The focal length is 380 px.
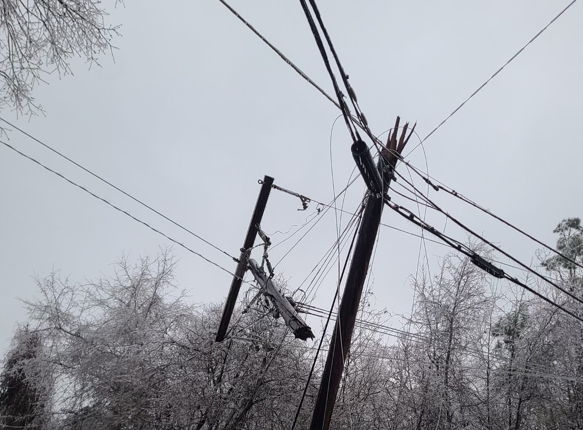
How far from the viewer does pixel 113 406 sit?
8.79m

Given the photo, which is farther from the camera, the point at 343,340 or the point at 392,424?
the point at 392,424

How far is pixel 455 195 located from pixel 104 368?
9409mm

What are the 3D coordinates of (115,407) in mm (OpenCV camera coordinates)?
(-4045, 4416, 8758)

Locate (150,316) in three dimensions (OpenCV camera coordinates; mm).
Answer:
(-4307, 3105, 11664)

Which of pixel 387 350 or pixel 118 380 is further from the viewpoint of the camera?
pixel 387 350

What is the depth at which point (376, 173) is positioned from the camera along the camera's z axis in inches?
193

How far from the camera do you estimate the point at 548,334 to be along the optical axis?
11.3 meters

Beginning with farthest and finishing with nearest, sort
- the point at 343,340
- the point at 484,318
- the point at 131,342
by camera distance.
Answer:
the point at 484,318 → the point at 131,342 → the point at 343,340

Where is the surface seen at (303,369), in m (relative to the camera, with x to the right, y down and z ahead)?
(0.30, 3.90, 9.66)

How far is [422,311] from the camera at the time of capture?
12141 mm

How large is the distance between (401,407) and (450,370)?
173 centimetres

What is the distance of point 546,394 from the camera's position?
10836 mm

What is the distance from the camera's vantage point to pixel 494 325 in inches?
508

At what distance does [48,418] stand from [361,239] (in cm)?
1191

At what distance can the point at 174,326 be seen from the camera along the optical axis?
1104 centimetres

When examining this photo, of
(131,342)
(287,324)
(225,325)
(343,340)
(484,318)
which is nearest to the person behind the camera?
(343,340)

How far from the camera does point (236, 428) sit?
27.9 ft

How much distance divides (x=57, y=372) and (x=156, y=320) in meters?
3.38

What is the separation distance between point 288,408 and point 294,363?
1032 mm

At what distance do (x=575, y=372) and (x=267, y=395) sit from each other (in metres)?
8.16

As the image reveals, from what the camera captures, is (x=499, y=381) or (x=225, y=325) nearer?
(x=225, y=325)

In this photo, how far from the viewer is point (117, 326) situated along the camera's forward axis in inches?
425
